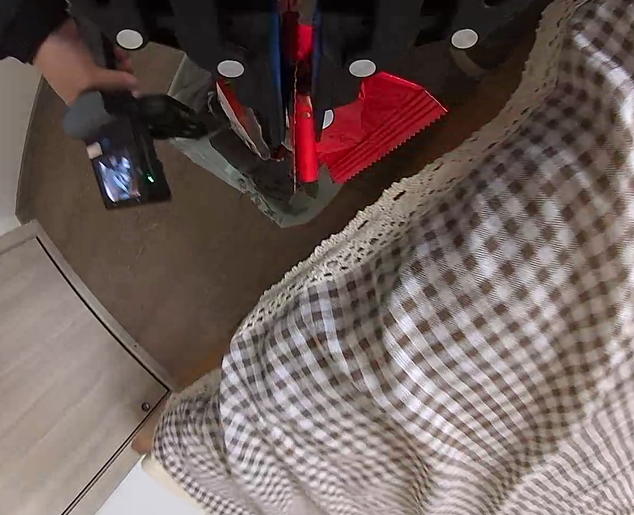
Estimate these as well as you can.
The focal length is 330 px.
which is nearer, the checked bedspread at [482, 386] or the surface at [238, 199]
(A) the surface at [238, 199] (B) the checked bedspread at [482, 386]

B

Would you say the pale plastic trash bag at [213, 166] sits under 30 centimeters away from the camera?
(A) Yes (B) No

B

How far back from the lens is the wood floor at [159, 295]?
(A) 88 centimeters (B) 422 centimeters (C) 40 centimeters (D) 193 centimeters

A

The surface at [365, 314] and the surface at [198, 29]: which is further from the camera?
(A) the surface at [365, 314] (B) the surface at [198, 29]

A

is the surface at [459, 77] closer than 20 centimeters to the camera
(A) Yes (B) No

B

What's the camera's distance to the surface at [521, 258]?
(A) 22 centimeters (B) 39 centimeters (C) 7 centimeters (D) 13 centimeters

D

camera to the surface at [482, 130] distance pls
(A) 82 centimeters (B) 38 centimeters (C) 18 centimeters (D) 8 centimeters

C

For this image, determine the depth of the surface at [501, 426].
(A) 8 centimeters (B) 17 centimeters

B

